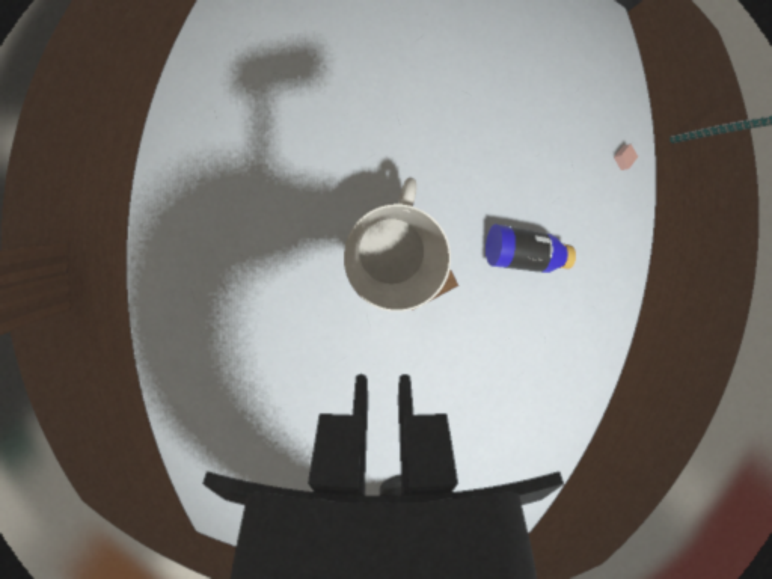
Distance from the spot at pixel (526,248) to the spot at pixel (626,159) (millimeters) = 250
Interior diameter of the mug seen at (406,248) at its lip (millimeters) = 78
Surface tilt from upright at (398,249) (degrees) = 90
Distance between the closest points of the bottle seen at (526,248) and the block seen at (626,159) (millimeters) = 178
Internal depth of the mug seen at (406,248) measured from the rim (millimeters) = 102
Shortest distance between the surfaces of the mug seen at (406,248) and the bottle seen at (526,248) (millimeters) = 70
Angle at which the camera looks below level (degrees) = 79
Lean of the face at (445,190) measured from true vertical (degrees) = 90
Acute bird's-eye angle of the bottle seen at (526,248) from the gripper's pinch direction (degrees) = 5
